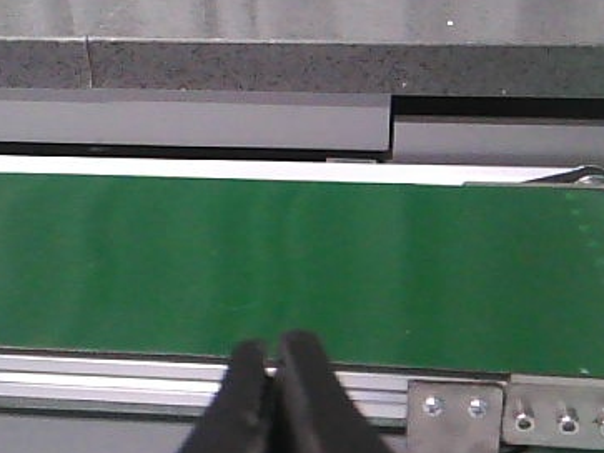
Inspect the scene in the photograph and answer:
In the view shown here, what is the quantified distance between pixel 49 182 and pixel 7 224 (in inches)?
1.77

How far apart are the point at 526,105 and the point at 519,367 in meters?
0.34

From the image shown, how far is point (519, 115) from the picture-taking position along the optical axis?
0.60 metres

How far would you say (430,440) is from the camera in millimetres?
307

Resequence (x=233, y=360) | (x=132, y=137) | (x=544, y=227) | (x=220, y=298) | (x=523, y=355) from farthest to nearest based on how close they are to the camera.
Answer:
1. (x=132, y=137)
2. (x=544, y=227)
3. (x=220, y=298)
4. (x=523, y=355)
5. (x=233, y=360)

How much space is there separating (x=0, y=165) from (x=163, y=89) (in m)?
0.14

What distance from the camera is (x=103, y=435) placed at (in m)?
0.37

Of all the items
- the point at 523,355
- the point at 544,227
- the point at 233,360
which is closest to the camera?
the point at 233,360

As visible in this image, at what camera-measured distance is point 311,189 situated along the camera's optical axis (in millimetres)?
421

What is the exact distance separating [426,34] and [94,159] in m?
0.27

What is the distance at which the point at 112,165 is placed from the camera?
2.013ft

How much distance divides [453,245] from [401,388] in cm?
9.3

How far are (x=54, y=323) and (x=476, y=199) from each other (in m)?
0.21

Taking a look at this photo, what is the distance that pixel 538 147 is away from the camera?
23.87 inches

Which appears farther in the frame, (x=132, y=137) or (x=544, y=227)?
(x=132, y=137)

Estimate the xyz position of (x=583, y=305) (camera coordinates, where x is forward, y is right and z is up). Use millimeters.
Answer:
(334, 111, -31)

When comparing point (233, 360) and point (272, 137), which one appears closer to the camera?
point (233, 360)

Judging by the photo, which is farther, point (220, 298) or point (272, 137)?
point (272, 137)

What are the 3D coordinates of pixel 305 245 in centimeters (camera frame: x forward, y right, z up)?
(37.4, 0.1, -0.9)

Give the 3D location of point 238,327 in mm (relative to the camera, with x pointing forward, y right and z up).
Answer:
(321, -25, -39)

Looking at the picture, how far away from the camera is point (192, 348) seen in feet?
1.01

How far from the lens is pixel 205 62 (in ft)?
1.88

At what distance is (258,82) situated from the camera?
57.9 cm
